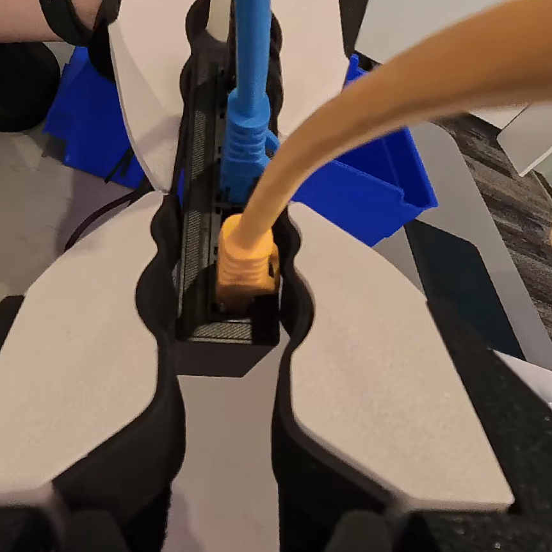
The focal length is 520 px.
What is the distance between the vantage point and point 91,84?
1.015 ft

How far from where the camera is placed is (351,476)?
0.07 m

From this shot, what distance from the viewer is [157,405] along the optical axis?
72mm

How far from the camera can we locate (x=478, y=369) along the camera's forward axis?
0.274ft

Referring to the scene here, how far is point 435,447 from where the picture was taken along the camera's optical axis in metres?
0.07

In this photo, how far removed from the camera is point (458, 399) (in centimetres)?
7.9

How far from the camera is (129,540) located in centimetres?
25.3

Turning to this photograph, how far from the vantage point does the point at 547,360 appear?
1.882ft

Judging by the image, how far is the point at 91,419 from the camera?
0.227 ft

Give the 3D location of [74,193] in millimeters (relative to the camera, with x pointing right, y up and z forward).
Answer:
(-149, 62, 359)
